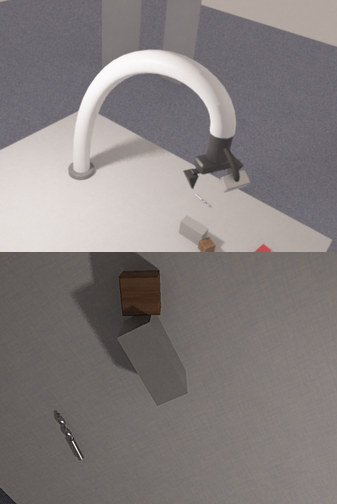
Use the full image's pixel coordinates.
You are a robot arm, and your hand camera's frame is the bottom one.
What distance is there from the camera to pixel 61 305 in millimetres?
336

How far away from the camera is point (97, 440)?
40.9 centimetres

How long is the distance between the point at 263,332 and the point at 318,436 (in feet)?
0.52

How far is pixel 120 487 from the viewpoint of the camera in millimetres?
443

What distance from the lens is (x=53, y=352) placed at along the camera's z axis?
14.08 inches

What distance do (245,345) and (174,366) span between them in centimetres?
9.1

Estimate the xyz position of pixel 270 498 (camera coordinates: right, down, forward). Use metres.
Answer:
(0.141, 0.167, 0.450)

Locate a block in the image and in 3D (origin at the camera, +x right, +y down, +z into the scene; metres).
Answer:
[153,358], at (-0.014, -0.018, 0.303)

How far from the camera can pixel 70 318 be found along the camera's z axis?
34.1 centimetres

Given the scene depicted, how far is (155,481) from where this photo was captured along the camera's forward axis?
0.44 metres

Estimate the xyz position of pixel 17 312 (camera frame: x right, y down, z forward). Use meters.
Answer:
(-0.153, -0.067, 0.339)

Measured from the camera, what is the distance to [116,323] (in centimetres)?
34.3

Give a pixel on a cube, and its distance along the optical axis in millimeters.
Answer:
(140, 292), 295 millimeters

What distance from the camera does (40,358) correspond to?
36.1cm
